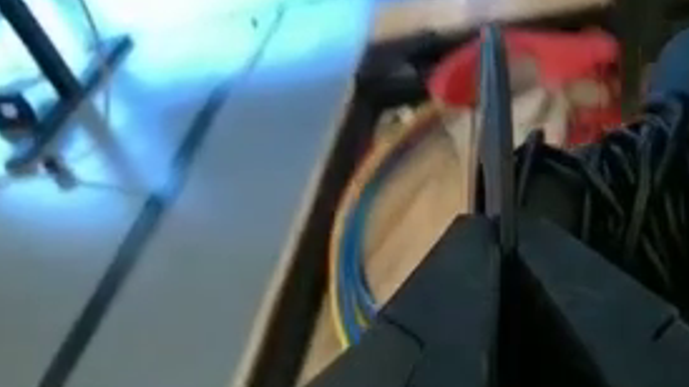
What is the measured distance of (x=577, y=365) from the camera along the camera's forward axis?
0.068m

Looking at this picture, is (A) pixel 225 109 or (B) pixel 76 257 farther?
(A) pixel 225 109

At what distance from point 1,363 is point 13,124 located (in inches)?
49.22

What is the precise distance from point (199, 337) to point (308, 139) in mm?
678

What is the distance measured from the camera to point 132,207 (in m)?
2.318

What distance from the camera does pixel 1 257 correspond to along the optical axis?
7.694 ft

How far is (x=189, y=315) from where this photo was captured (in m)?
1.885

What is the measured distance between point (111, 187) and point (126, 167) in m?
0.091

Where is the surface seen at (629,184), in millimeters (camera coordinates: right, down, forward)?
(48, -1, 134)

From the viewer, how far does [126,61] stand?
3116 mm

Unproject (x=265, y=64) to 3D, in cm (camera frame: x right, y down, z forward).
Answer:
(-25.8, -43.3, 270.7)

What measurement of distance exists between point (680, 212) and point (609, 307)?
2.58 inches

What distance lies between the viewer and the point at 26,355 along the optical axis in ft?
6.509

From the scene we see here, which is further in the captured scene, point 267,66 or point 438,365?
point 267,66

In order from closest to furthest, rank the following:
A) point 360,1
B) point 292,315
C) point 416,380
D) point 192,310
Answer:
point 416,380 < point 292,315 < point 192,310 < point 360,1

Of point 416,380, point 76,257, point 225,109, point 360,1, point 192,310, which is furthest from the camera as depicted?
point 360,1

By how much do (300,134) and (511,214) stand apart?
2.216 metres

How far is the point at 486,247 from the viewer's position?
9.1cm

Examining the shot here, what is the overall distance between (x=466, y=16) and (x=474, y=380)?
2.166 ft

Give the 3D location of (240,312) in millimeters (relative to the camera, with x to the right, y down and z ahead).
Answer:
(-224, 258, 1834)

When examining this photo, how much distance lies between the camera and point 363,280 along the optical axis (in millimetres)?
507

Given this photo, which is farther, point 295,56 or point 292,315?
point 295,56

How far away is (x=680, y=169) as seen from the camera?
0.439ft
